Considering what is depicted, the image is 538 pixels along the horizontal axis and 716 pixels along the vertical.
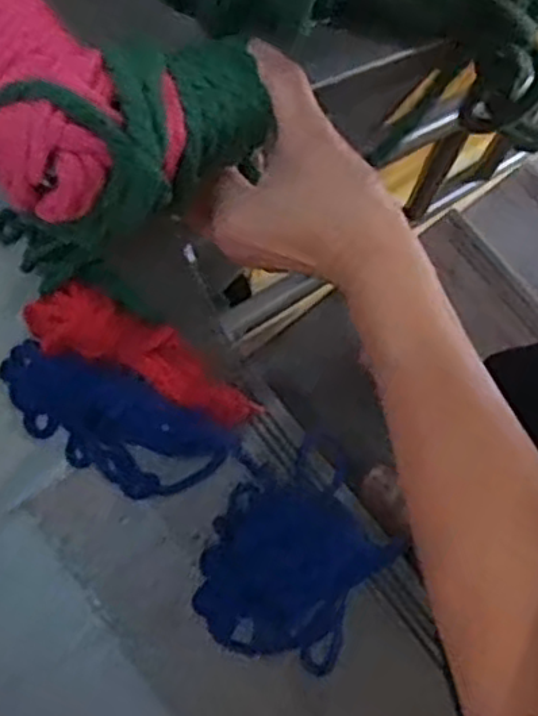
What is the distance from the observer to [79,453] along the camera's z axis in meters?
1.158

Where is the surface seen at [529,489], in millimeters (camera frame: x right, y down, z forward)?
(108, 54, 353)

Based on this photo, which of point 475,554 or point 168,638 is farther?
point 168,638

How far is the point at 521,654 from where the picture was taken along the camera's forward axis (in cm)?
31.2

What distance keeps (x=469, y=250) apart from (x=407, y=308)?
1230 mm

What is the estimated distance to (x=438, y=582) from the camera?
1.112 feet

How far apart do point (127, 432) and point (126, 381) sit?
0.071 metres

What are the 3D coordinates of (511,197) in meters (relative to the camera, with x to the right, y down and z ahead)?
(0.518, -0.343, 1.753)

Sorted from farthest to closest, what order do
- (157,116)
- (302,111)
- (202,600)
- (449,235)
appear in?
(449,235), (202,600), (302,111), (157,116)

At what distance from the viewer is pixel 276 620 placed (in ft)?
3.714

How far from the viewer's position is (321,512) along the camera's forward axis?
3.801 feet

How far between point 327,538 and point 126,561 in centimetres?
27.9

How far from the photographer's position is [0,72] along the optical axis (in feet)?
1.111

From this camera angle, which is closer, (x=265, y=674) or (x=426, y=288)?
(x=426, y=288)

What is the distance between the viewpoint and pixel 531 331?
5.004 feet

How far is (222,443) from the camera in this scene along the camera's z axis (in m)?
1.148

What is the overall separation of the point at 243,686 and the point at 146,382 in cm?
43.6

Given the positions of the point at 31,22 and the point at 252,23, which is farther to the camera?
the point at 252,23

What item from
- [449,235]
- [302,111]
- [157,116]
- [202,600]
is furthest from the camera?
[449,235]

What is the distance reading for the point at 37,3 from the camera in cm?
34.6

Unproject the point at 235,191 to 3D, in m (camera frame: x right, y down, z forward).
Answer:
(-0.017, -0.084, 0.413)

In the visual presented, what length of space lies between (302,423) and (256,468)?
10.3 cm

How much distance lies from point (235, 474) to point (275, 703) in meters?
0.319
